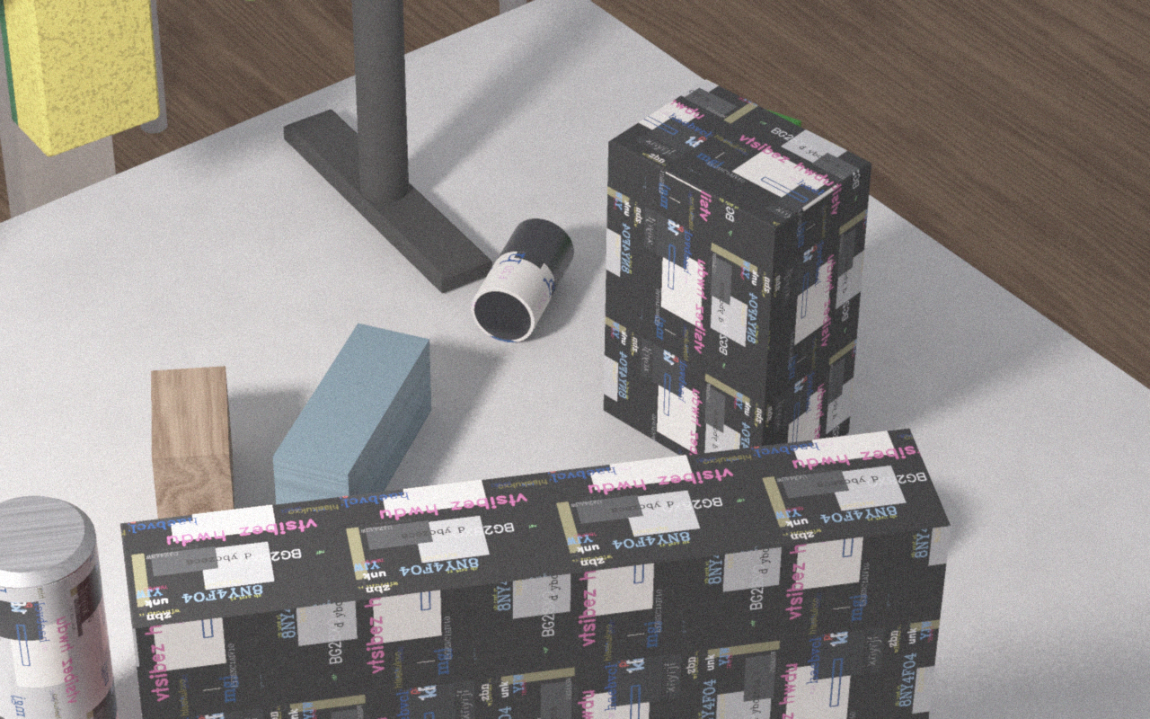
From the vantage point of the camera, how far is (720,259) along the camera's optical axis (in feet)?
4.493

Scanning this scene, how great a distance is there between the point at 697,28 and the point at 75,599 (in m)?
2.278

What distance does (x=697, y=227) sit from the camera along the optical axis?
4.494 feet

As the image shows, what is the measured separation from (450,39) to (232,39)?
5.577ft

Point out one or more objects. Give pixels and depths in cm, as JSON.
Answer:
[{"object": "box", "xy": [731, 276], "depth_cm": 136.9}, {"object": "battery", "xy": [522, 280], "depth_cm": 151.2}]

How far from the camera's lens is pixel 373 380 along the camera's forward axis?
4.700 ft

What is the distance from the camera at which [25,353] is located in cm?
151.5

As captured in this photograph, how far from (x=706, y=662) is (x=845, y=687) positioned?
6.0 centimetres

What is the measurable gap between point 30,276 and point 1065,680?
56.4 cm

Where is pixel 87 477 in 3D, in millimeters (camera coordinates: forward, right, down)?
(1445, -228, 55)

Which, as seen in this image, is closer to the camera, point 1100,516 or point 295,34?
point 1100,516

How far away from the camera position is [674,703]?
116.6cm

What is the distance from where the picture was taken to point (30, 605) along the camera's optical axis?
1205 mm

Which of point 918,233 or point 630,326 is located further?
point 918,233

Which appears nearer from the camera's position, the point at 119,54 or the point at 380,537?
the point at 380,537

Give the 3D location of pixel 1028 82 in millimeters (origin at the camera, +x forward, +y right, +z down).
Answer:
(3344, 490, -300)

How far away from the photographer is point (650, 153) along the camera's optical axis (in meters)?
1.376

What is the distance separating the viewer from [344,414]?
1.413 meters
